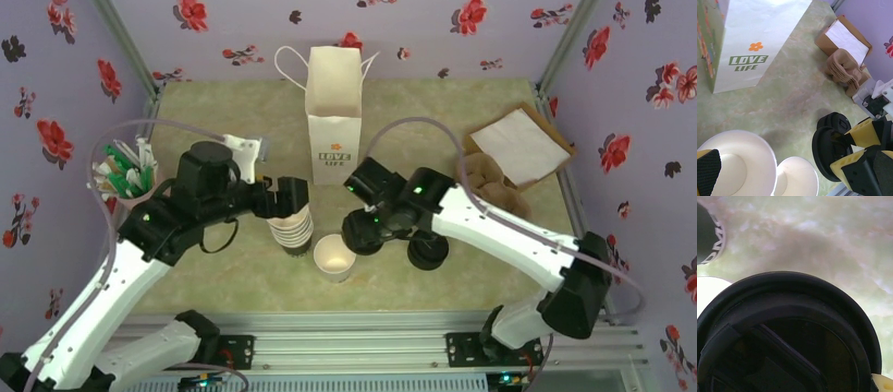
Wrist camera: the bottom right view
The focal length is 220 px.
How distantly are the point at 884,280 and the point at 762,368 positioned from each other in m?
0.20

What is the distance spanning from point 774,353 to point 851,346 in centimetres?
2.9

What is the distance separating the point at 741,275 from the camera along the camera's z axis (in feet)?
0.87

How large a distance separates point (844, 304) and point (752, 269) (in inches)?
7.31

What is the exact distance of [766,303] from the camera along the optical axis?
8.1cm

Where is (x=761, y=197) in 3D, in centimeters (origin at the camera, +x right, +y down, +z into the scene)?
(-3.9, -10.9, 25.3)

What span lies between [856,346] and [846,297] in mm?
21

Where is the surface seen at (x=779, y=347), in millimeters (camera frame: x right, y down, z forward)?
(-6, 20, 81)

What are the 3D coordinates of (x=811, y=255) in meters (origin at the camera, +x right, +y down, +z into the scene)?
(0.018, -0.043, 0.250)

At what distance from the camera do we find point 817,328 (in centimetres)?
8.2

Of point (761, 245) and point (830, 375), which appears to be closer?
point (830, 375)

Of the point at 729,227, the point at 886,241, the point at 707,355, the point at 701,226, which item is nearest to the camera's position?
the point at 707,355

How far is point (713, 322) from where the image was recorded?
0.09 meters

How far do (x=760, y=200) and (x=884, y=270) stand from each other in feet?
0.51

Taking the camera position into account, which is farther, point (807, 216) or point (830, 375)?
point (807, 216)

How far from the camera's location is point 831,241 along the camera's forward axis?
0.25 m

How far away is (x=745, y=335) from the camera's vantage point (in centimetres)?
7.8

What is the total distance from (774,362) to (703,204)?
9.75 inches

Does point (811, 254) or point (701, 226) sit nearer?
point (701, 226)

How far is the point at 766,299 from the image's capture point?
8.4 centimetres

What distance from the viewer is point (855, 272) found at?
245 millimetres

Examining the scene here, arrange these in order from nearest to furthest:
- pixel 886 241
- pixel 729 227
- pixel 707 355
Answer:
pixel 707 355
pixel 886 241
pixel 729 227

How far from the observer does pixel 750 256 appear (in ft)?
0.85
